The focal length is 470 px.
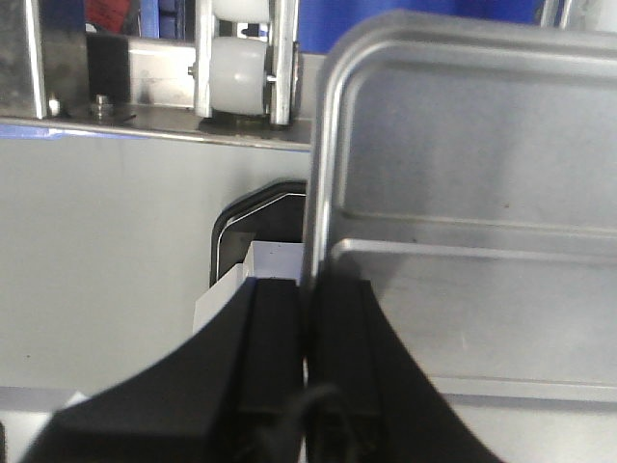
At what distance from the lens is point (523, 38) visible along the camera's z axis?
0.106 metres

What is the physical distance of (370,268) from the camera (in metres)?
0.114

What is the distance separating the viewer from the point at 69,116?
21.1cm

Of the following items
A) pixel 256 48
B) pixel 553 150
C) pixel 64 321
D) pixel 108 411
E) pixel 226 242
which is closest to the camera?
pixel 108 411

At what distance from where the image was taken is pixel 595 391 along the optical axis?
0.428 feet

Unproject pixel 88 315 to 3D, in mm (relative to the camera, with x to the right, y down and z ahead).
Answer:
(-442, 225, 1017)

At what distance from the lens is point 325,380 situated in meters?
0.078

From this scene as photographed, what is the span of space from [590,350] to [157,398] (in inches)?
4.49

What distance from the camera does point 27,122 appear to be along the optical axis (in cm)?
20.3

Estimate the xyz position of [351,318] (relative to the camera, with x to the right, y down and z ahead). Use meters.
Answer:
(0.011, 0.022, 0.096)

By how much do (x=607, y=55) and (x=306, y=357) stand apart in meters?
0.095

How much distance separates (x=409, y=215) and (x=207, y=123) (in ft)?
0.451

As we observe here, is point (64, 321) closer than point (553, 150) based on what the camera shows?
No

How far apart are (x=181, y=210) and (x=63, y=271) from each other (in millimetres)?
271

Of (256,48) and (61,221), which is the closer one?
(256,48)

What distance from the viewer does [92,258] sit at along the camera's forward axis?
3.161 feet

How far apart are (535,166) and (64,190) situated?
0.952 m

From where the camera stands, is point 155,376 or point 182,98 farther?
point 182,98

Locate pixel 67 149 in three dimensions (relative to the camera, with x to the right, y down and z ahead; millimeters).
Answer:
(-423, -111, 889)

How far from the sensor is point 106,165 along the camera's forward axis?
0.908 m

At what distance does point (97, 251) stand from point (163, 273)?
135mm

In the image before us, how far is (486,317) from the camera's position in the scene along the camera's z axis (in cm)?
12.0

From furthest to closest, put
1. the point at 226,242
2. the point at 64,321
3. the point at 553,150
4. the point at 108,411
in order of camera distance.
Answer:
the point at 64,321 → the point at 226,242 → the point at 553,150 → the point at 108,411
